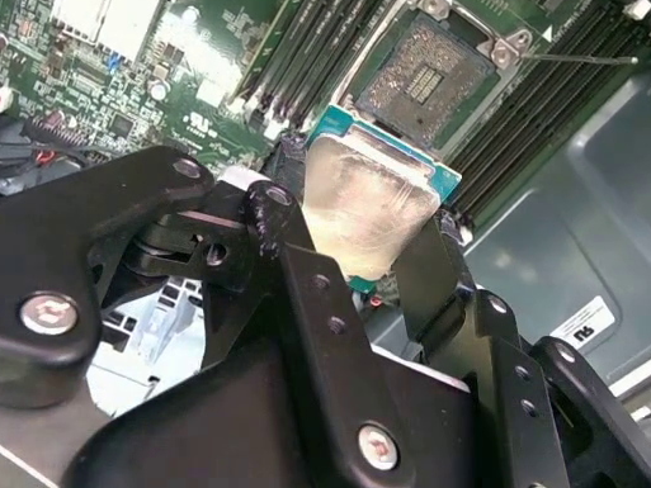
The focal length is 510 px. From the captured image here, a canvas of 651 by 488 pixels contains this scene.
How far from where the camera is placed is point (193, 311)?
27.8cm

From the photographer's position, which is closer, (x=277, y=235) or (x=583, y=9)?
(x=277, y=235)

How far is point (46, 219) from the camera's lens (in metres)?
0.073

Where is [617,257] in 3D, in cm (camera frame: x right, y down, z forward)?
(13.2, 0.6, 22.5)

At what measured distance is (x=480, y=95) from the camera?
10.67 inches

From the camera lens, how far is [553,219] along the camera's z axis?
0.892 feet

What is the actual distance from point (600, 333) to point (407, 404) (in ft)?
0.561

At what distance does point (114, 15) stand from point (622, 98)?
0.883ft

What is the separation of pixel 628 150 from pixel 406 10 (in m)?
0.132

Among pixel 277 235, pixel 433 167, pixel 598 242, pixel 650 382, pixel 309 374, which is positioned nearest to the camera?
pixel 309 374

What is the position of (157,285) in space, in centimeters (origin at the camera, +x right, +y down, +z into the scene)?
(-3.3, 0.8, 9.9)

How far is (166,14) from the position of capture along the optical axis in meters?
0.252

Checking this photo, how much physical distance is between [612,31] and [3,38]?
12.36 inches

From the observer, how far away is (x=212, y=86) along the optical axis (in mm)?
274

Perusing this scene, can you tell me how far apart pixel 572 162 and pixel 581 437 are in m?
0.217

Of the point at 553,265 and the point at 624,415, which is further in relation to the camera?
the point at 553,265

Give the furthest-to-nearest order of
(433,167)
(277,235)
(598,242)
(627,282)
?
1. (598,242)
2. (627,282)
3. (433,167)
4. (277,235)

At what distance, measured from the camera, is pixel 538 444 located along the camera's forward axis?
7.8 cm

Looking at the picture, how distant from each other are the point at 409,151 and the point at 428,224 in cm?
2.3

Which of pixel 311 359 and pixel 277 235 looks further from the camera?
pixel 277 235

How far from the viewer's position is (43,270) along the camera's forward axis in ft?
0.215

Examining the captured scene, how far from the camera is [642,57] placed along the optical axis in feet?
0.845

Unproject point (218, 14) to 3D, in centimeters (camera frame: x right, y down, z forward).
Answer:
(-5.4, -11.6, 25.1)
